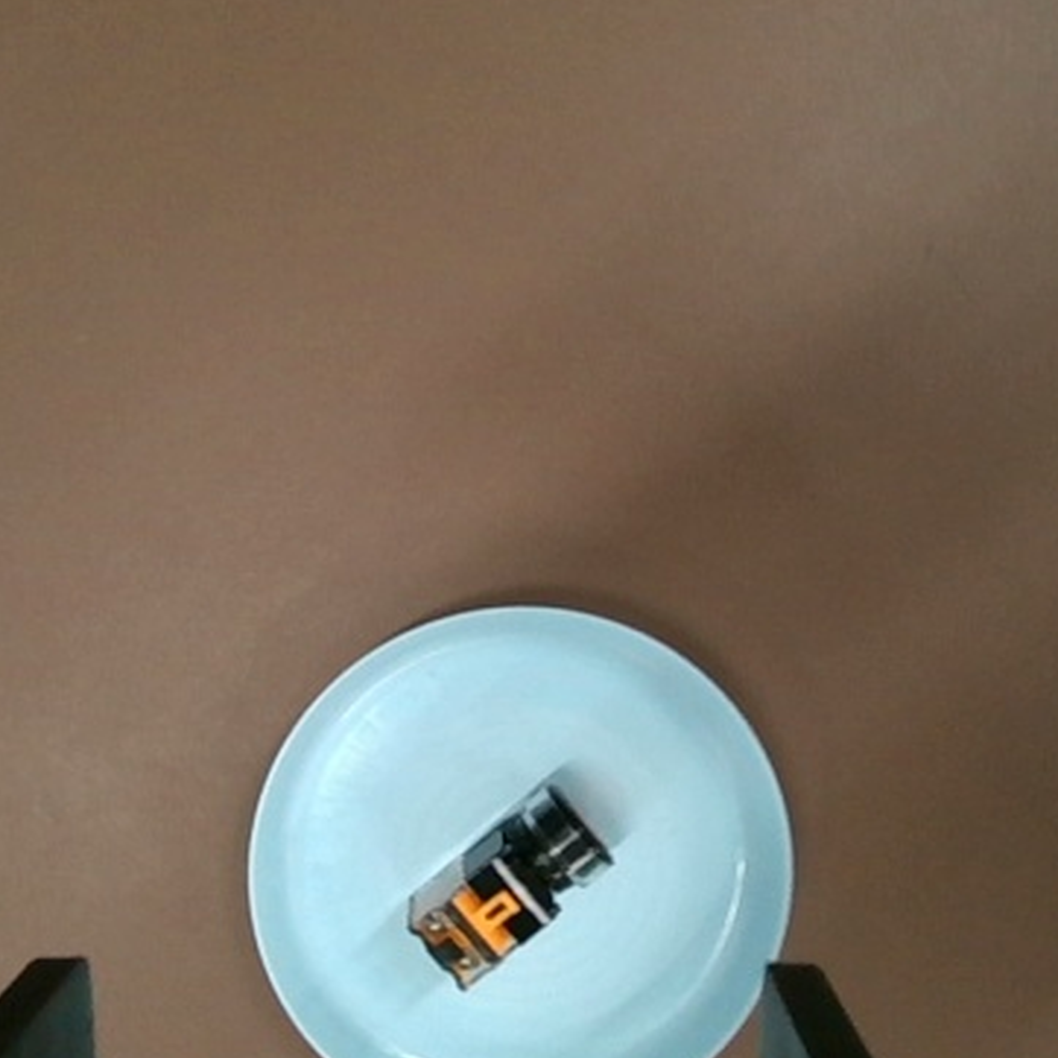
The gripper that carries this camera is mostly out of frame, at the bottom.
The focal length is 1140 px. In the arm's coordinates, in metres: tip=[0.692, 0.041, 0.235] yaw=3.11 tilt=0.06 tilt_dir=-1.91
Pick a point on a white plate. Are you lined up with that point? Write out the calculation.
White plate: at (463, 714)
Going straight down, the gripper lands at: (460, 754)
Offset right in the image ≈ 0.002 m
Offset up in the image ≈ 0.014 m
Image right, in the arm's axes = (cos(yaw), sin(yaw)) = (cos(3.11), sin(3.11)) = (-1.000, 0.032)
Image up, in the arm's axes = (-sin(yaw), cos(yaw)) = (-0.032, -1.000)
Move = offset right * image right + offset up * image up = 0.002 * (-1.000, 0.032) + 0.014 * (-0.032, -1.000) = (-0.002, -0.014) m
Target = tip + move = (0.692, 0.041) + (-0.002, -0.014) = (0.690, 0.027) m
Distance to move = sqrt((-0.002)^2 + (-0.014)^2) = 0.014 m
Lined up (within 0.02 m)? 0.014 < 0.02, so yes
